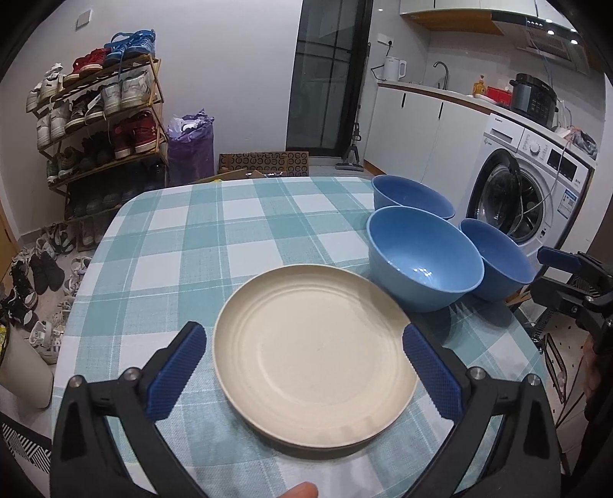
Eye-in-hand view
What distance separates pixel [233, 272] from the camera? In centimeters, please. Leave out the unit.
31.0
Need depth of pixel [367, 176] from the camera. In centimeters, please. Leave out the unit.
197.3
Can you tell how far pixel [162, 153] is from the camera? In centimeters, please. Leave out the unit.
83.2
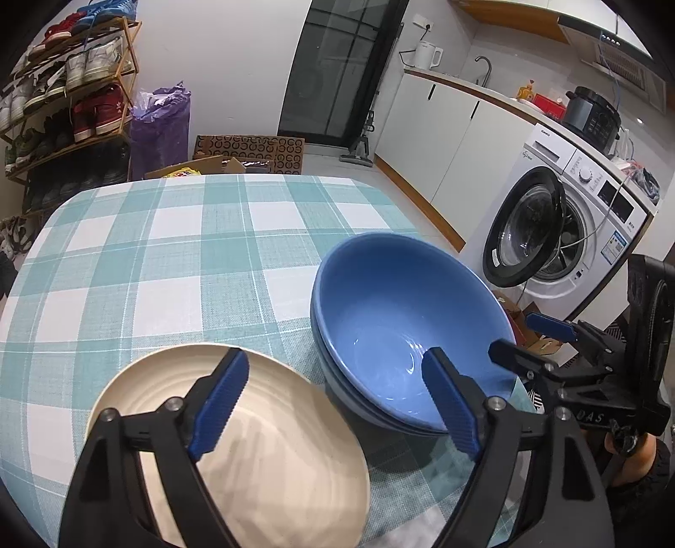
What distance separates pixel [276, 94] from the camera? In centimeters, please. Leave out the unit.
87.7
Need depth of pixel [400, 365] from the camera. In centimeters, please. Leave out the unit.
22.7
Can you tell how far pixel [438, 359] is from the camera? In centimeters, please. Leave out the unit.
9.8
